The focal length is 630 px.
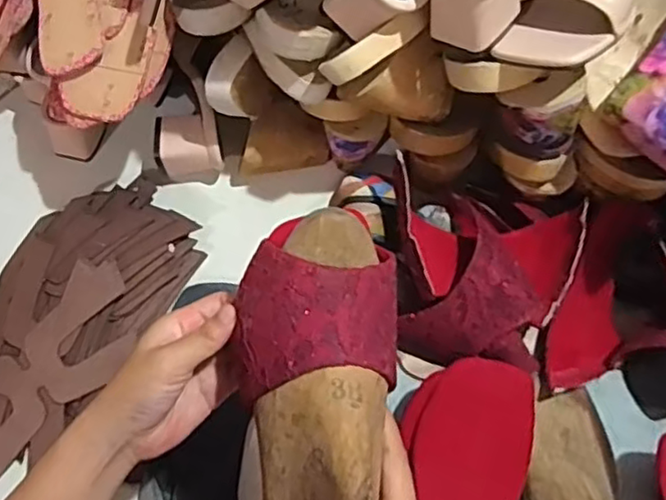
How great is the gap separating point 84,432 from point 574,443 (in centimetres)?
38.8

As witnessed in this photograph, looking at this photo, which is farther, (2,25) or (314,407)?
(2,25)

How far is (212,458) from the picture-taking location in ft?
1.762

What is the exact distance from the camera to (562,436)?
577 mm

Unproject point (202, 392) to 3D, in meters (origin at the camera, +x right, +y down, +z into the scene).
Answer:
(-0.087, 0.090, 0.413)

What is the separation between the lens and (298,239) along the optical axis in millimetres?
366

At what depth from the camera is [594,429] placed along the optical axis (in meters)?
0.592

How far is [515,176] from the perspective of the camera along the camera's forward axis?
1.907ft

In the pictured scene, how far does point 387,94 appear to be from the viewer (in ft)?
1.661

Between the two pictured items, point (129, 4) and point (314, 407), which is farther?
point (129, 4)

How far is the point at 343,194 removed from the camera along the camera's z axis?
0.614m

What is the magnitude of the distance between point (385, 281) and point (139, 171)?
0.368 metres

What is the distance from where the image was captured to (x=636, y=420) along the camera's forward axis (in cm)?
62.5

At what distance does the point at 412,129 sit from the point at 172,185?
0.791ft

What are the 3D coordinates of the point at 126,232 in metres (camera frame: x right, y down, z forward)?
(-0.190, -0.016, 0.554)

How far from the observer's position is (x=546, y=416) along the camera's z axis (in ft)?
1.933

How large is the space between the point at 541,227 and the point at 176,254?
32.4cm

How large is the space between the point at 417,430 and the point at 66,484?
27.4 centimetres

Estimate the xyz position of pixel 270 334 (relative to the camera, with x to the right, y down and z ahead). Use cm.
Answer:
(-3.8, 4.5, 35.9)

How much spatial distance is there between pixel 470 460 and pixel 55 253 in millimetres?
380
